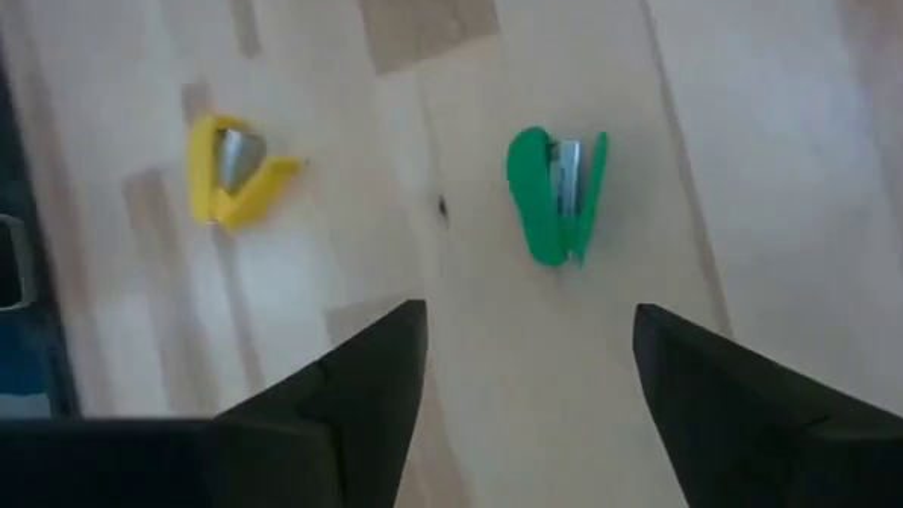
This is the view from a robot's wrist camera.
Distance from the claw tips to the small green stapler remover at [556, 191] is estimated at 4.3 centimeters.
